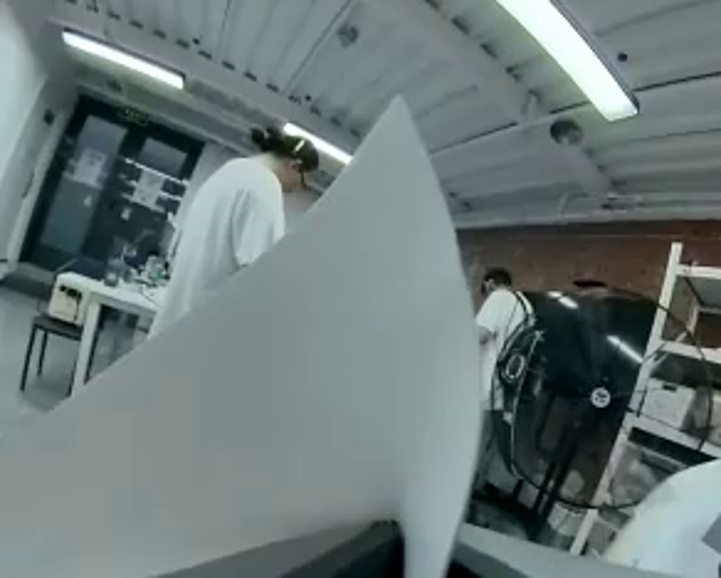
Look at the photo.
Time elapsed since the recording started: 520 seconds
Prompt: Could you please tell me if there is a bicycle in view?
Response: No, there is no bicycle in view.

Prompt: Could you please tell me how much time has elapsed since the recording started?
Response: 520 seconds have elapsed since the recording started.

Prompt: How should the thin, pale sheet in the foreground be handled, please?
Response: Gently, without creasing it.

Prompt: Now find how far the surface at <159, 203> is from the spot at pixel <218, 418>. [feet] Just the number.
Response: 17.1

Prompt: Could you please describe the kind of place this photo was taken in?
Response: It looks like an indoor workshop or lab with a white corrugated ceiling and a brick wall.

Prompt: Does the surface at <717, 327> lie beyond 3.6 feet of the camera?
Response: yep

